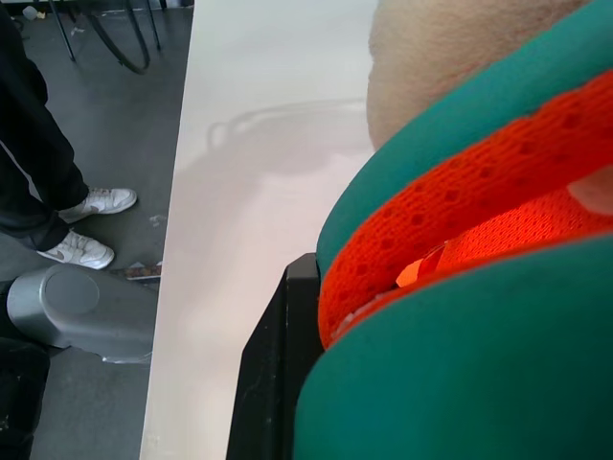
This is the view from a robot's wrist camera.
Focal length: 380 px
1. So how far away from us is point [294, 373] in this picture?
I'd say 6.1 centimeters.
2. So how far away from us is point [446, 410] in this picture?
I'd say 4.8 centimeters.
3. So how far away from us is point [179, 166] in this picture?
I'd say 33.6 centimeters.
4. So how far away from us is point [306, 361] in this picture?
I'd say 6.2 centimeters.
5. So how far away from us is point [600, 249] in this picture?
I'd say 4.7 centimeters.
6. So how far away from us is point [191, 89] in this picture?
I'd say 40.7 centimeters.
